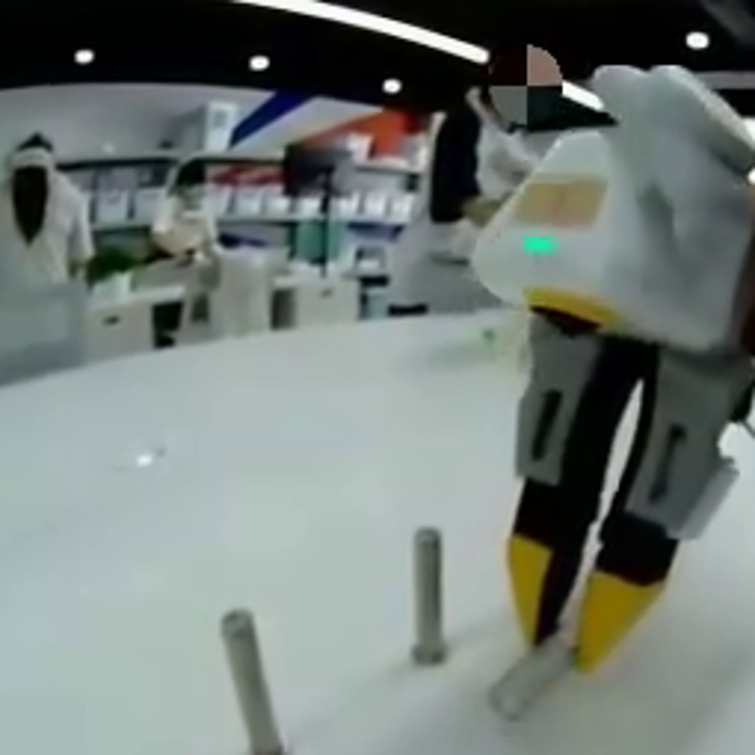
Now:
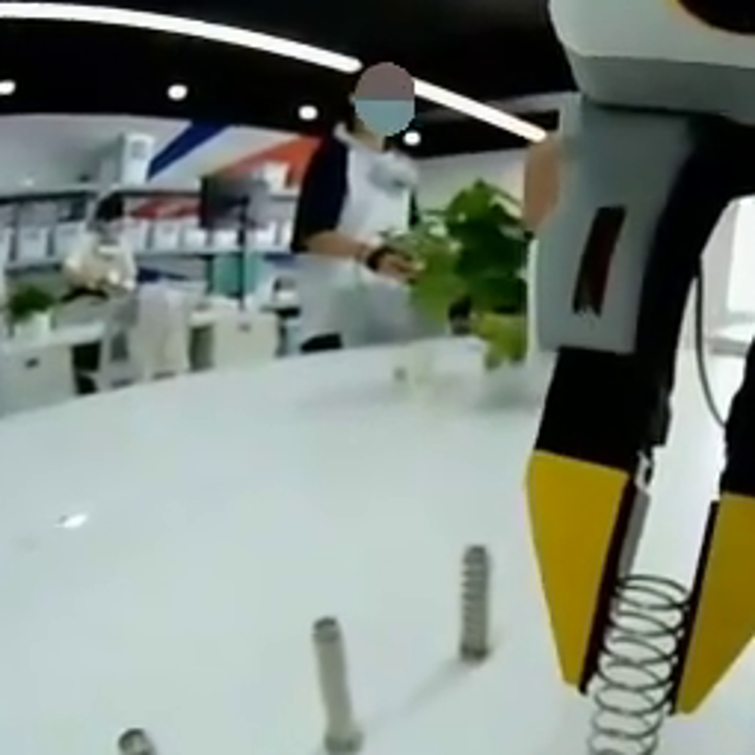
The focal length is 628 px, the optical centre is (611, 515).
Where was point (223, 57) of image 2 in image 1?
[306, 30]
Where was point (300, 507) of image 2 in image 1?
[391, 452]
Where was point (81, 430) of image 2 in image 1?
[167, 377]
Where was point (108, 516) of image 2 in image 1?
[198, 453]
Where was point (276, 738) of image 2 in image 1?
[365, 648]
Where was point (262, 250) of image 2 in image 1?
[345, 218]
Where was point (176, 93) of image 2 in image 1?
[257, 64]
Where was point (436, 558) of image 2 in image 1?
hidden
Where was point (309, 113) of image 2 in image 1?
[393, 87]
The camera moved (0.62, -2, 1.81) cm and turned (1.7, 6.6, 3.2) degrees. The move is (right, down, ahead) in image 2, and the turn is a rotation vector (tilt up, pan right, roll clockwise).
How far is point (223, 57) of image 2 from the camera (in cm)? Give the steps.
Same point in image 1: (306, 30)
Lens distortion: too large to triangulate
Estimated depth ≈ 297.1 cm
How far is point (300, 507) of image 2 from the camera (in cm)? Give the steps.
Same point in image 1: (391, 452)
Lens distortion: too large to triangulate
Estimated depth ≈ 45.6 cm
